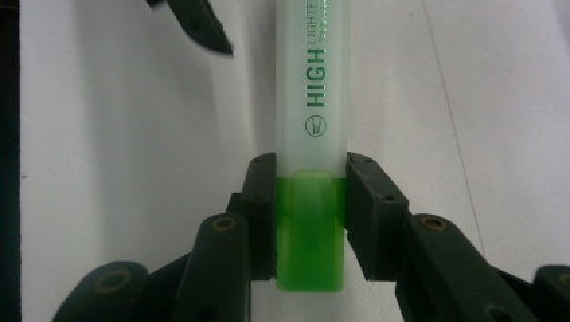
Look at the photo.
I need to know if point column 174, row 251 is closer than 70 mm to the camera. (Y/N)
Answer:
N
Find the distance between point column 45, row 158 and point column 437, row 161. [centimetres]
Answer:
They're about 17.9 cm apart.
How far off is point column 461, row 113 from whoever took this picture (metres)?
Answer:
I'd say 0.138 m.
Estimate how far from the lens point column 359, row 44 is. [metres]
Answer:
Around 0.143 m.
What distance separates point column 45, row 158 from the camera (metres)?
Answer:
I'd say 0.131 m.
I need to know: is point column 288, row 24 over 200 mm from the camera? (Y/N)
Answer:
N
